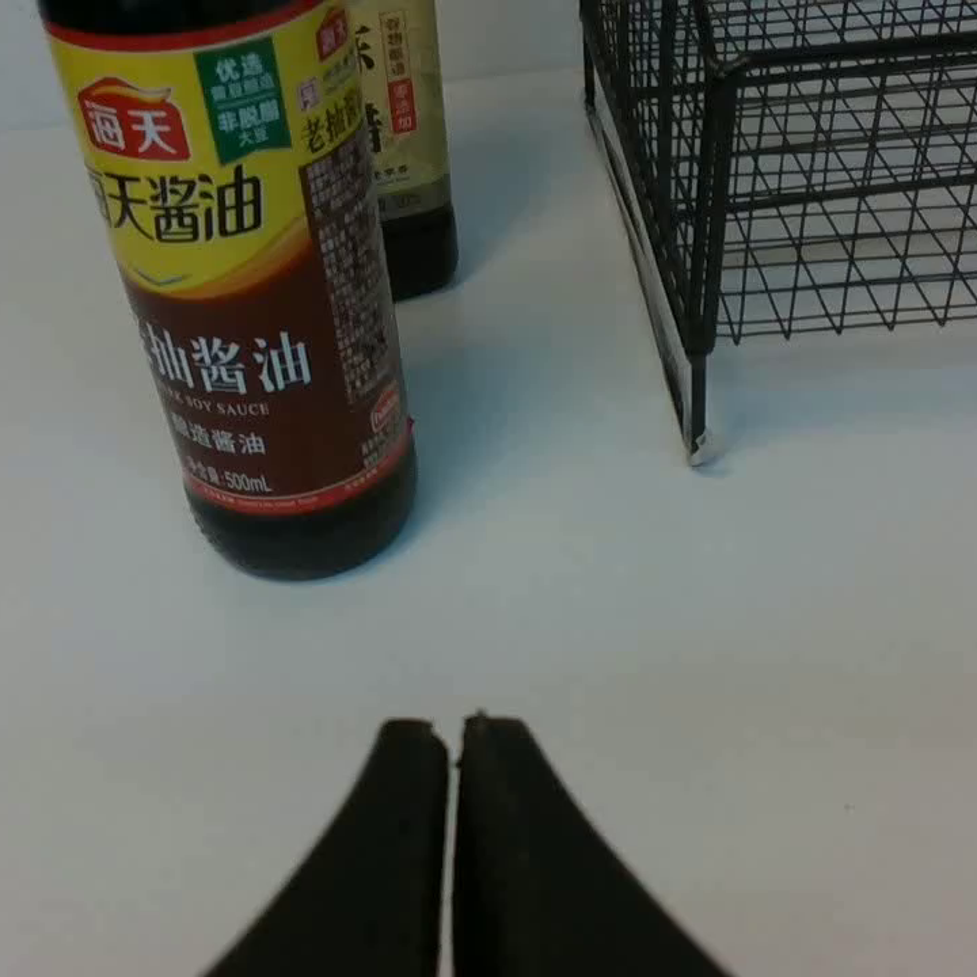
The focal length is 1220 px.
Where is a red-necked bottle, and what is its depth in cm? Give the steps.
Pixel: (270, 312)
Edge pixels: (129, 303), (382, 230)
Span in the image = √((382 − 129)² + (303 − 230)²) = 263 px
True span ≈ 6.3 cm
Distance from the camera = focal length × true span ÷ span in the image = 1220 × 6.3 ÷ 263 = 29.2 cm
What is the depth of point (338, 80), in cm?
26.1
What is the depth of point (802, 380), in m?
0.385
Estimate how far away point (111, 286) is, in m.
0.466
